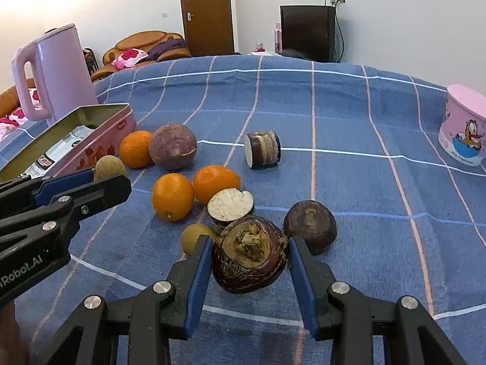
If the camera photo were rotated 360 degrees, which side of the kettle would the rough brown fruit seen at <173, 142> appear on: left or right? Right.
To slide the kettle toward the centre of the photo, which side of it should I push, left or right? Left.
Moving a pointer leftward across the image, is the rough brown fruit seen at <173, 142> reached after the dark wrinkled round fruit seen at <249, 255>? Yes.
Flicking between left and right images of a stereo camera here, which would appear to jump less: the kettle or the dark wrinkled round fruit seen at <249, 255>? The kettle.
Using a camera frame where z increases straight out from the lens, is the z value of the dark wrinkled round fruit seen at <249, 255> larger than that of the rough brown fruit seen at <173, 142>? No.
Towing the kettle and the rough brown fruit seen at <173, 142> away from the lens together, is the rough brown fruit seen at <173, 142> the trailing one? Yes.
